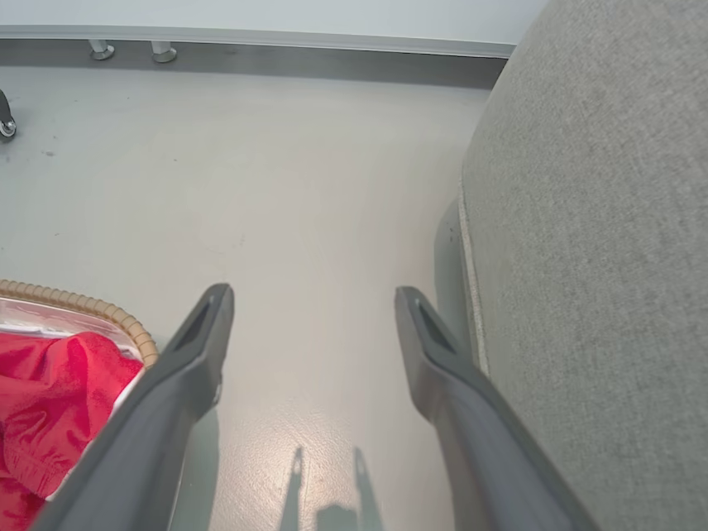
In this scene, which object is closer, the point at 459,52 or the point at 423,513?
the point at 423,513

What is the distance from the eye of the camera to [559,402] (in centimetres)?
19.2

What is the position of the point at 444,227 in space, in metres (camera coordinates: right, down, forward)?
(0.101, -0.043, 0.477)

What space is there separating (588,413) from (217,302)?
15.7cm

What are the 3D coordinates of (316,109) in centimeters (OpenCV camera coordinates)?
(-5.2, -21.6, 56.0)

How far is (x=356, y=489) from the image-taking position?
1.109 feet

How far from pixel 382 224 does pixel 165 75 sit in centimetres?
41.1

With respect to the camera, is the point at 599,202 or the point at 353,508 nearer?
the point at 599,202

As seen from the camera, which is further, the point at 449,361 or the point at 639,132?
the point at 639,132

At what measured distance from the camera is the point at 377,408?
372mm

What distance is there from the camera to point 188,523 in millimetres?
310

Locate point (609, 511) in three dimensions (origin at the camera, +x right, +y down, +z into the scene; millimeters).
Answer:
(93, 90, 158)

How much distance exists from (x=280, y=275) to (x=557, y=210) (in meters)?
0.284

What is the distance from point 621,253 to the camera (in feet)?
0.548

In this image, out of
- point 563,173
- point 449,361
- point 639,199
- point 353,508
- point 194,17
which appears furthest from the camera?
point 194,17

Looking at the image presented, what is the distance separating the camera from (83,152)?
490 millimetres

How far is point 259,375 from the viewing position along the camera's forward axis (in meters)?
0.374

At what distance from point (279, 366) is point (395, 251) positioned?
0.580 ft

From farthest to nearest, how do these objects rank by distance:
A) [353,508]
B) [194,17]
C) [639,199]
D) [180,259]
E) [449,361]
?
[194,17]
[180,259]
[353,508]
[639,199]
[449,361]

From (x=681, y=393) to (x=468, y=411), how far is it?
10.3cm

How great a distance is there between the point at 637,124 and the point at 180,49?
2.143 feet

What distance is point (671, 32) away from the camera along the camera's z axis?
169 millimetres

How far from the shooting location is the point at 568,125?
0.682ft
